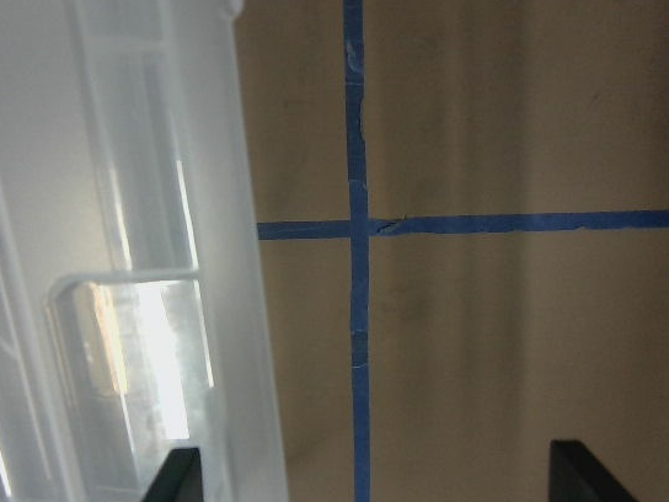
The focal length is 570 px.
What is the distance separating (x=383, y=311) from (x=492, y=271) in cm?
6.6

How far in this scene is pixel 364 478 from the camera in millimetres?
361

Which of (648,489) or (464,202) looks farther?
(648,489)

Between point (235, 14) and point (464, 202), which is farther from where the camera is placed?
point (464, 202)

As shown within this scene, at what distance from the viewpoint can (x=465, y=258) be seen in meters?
0.321

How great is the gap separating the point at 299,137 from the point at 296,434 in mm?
180

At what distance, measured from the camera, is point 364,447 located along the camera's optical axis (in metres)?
0.355

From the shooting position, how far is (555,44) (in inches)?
11.41

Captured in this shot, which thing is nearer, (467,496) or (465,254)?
(465,254)

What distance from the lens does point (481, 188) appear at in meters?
0.310

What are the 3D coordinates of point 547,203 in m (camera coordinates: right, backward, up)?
(0.116, -0.312, 0.026)

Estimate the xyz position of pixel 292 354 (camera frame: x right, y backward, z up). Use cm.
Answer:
(-2.5, -33.7, -6.1)

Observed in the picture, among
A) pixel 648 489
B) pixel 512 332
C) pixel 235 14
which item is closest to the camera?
pixel 235 14

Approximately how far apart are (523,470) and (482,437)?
0.036 meters

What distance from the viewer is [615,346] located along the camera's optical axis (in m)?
0.335

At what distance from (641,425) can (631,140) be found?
17.4 cm

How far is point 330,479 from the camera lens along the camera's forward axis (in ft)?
1.184

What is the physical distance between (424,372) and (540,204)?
0.117 metres

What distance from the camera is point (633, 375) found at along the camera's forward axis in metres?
0.341

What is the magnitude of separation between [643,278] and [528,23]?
15.5 cm

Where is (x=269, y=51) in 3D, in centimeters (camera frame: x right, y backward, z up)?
(-3.3, -29.1, 10.2)

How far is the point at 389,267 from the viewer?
1.058ft

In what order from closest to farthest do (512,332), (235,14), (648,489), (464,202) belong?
(235,14) < (464,202) < (512,332) < (648,489)
